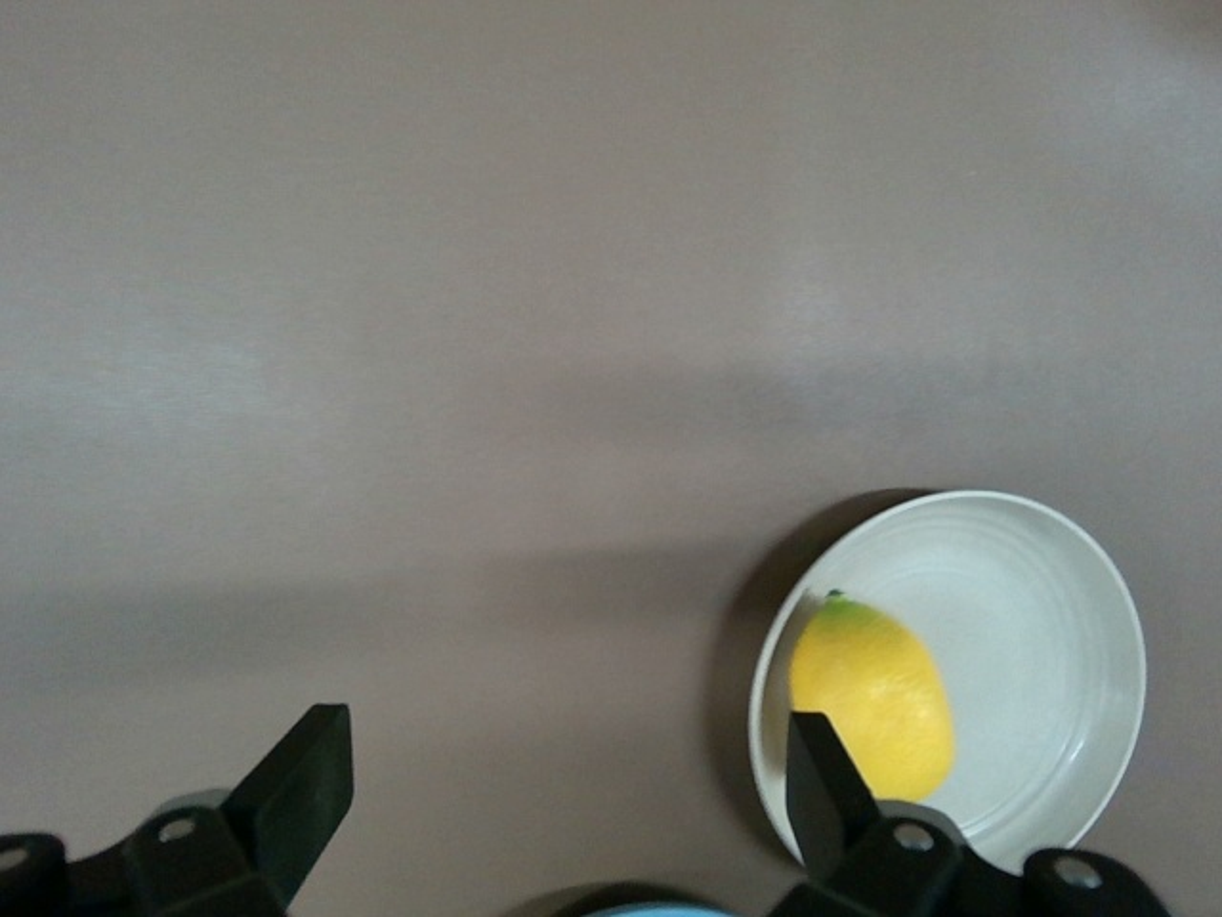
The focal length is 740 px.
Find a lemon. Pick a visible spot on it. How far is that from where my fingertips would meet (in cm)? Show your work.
Where the fingertips would meet: pixel (570, 746), depth: about 16.4 cm
Lemon: pixel (873, 698), depth: about 28.6 cm
Ahead = object depth - fingertip depth = 28.6 - 16.4 = 12.2 cm
Right of the fingertips: about 11.0 cm
Down from the fingertips: about 2.8 cm
Distance = sqrt(ahead^2 + right^2 + down^2) = sqrt(12.2^2 + 11.0^2 + 2.8^2) = 16.7 cm
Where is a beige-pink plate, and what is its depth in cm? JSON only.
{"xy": [1054, 610], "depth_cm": 35.4}
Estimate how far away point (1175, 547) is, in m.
0.377
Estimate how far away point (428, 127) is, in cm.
29.8
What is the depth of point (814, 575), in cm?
32.3
